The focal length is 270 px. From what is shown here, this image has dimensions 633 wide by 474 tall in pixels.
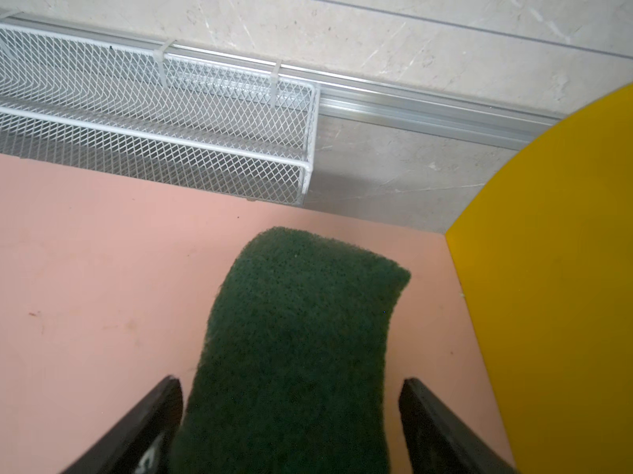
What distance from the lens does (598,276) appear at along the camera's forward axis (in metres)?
0.10

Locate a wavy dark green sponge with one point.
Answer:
(307, 307)

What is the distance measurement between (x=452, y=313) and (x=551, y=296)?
44 millimetres

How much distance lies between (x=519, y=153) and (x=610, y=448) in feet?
0.36

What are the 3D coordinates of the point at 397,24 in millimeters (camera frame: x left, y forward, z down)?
(-70, 241, -175)

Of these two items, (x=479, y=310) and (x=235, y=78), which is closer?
(x=479, y=310)

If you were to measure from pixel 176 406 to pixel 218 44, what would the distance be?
27.9 cm

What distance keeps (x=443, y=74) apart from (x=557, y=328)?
0.24m

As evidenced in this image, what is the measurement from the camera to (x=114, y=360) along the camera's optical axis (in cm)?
9.9

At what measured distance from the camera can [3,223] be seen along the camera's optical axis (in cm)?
12.0

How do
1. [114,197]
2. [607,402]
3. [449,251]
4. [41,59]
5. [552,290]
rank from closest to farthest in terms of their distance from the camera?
[607,402]
[552,290]
[114,197]
[449,251]
[41,59]

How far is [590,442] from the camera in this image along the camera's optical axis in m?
0.09

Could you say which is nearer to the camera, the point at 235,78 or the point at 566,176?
the point at 566,176

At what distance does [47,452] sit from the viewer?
0.262 ft

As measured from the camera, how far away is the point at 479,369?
0.13 meters

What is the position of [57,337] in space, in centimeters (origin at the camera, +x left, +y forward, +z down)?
(10.4, 9.8, 3.8)

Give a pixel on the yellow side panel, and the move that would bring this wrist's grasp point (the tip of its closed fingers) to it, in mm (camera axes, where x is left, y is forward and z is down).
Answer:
[588, 267], offset (-104, 8, -41)

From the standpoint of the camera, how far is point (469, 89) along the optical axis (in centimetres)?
28.0

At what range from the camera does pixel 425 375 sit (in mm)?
126
